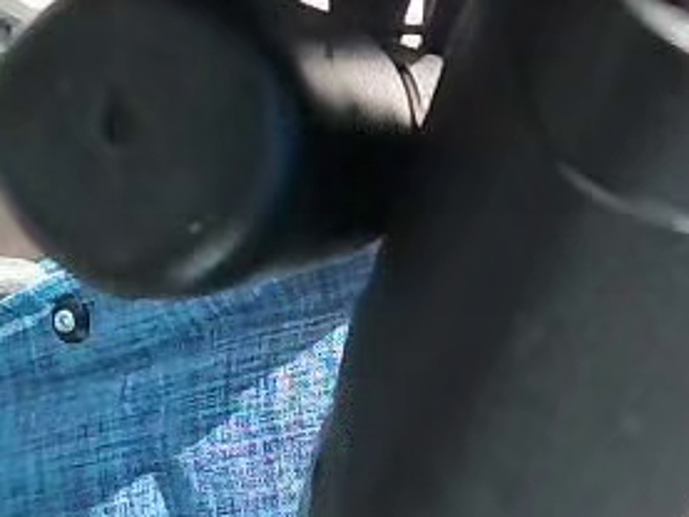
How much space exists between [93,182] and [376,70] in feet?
0.100

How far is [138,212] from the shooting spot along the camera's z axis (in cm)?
5.9

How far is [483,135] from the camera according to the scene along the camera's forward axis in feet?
0.179

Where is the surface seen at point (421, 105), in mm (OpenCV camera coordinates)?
(8, -17, 82)

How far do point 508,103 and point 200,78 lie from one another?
0.91 inches

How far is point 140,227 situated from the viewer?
0.060 m

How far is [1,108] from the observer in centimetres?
6.1

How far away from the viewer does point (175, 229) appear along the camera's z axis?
0.059 meters

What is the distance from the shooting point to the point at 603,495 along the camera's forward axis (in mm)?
61

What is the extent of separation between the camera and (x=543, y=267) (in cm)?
5.2

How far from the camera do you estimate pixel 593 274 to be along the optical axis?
0.052 m

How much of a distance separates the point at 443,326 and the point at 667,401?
0.016 m

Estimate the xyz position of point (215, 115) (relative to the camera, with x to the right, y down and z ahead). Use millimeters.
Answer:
(-10, -11, 57)

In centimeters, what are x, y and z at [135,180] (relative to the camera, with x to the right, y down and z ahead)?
(-1.7, -0.6, 5.9)

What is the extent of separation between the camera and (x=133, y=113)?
0.058 metres

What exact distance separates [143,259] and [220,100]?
0.014m

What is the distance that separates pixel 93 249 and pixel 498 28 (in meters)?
0.036
